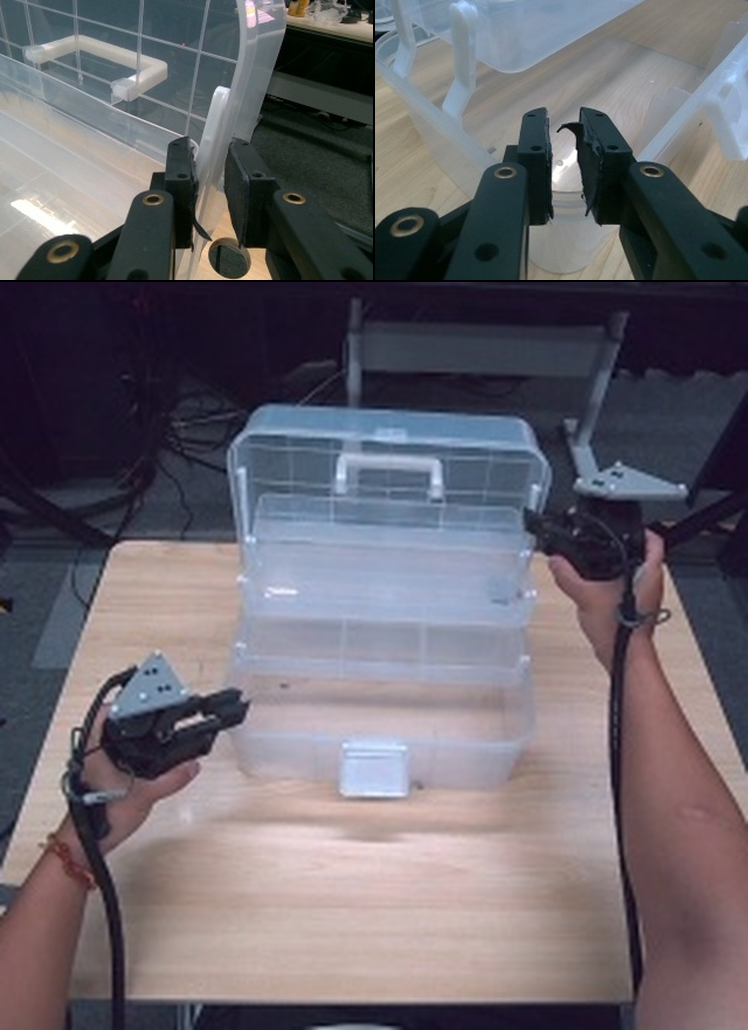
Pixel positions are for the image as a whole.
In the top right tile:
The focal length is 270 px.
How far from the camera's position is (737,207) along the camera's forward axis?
0.21 meters

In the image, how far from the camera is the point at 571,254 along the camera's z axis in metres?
0.14

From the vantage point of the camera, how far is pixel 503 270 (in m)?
0.05

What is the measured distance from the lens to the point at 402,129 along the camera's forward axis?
261mm

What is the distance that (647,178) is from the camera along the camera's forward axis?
0.241 feet

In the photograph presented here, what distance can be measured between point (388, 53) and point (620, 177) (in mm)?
207

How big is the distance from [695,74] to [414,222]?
0.35 m

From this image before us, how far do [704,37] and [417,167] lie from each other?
416 mm

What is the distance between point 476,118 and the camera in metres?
0.27

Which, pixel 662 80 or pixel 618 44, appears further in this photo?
pixel 618 44

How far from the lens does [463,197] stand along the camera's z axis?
0.690ft

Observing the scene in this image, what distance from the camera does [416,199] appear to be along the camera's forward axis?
20.8 centimetres

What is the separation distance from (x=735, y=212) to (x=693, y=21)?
34.7cm

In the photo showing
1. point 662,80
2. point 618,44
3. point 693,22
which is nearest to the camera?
point 662,80

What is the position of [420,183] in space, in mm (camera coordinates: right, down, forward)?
(-119, 37, 219)

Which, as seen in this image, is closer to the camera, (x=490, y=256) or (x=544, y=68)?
(x=490, y=256)

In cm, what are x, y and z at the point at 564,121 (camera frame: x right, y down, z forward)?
(0.3, -1.8, 27.1)
